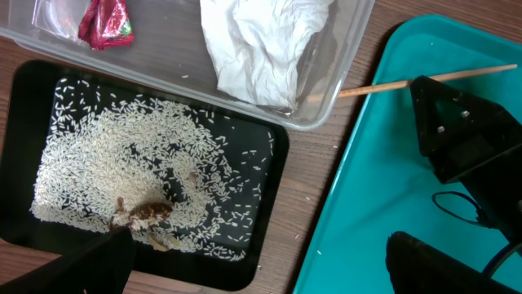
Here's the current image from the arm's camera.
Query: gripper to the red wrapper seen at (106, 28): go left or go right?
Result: left
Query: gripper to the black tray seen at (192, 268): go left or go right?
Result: left
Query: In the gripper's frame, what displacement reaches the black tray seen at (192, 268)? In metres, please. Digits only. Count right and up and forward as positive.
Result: (-0.082, -0.196, 0.149)
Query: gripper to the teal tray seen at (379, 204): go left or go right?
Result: right
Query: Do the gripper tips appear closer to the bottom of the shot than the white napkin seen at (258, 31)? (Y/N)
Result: Y
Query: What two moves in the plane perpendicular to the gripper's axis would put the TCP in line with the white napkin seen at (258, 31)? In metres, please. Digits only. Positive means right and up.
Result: (-0.003, 0.061)
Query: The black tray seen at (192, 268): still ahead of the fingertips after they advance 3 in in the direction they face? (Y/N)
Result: Y
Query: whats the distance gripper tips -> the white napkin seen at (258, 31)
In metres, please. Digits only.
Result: 0.217
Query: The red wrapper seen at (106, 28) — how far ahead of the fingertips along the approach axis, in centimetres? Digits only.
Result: 21.5
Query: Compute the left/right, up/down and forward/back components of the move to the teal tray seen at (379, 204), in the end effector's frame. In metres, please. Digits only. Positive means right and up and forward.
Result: (0.140, -0.125, 0.181)
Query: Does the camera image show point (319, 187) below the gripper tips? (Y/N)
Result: N
